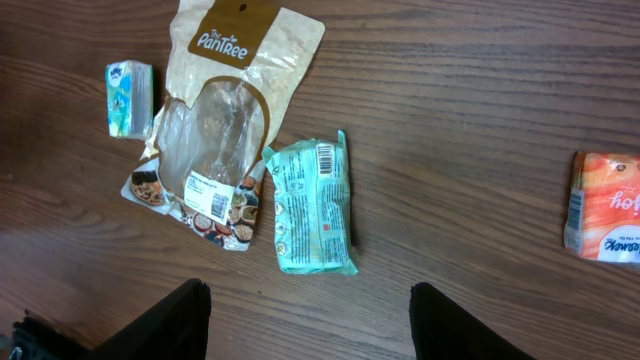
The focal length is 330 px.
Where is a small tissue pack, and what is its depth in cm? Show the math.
Location: (129, 97)
Opposite edges: (128, 61), (130, 138)
Span in pixels = sqrt((130 - 128)^2 + (138 - 61)^2) = 77 px
True span: about 7.4 cm
Depth = focal length * true span / span in pixels = 330 * 7.4 / 77 = 31.7 cm
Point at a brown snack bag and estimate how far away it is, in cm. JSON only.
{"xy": [225, 119], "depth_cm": 29.1}
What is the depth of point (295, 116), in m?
0.303
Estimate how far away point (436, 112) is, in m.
0.265
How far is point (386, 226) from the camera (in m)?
0.291
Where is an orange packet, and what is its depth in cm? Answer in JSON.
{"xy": [603, 208], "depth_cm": 21.5}
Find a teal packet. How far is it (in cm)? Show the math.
Location: (312, 212)
Opposite edges: (304, 140), (317, 272)
Span in pixels = sqrt((317 - 304)^2 + (272 - 140)^2) = 133 px
True span: about 11.6 cm
Depth = focal length * true span / span in pixels = 330 * 11.6 / 133 = 28.8 cm
